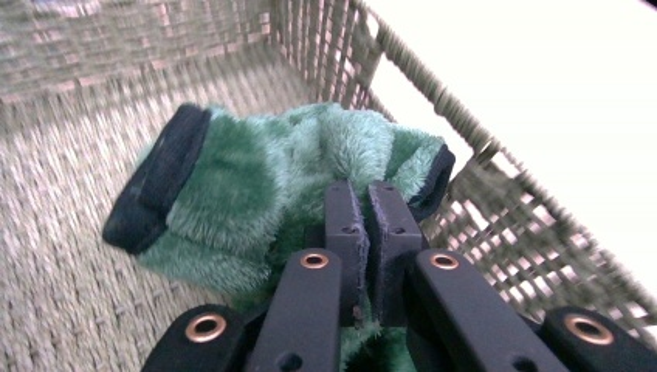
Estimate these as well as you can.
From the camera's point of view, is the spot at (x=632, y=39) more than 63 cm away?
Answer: No
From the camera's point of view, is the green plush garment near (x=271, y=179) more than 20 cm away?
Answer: No
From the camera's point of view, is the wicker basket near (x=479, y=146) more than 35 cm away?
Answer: No
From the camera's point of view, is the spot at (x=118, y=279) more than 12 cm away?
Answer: Yes
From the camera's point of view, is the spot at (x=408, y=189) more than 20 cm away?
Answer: No
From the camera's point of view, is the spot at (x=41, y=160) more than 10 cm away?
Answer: Yes
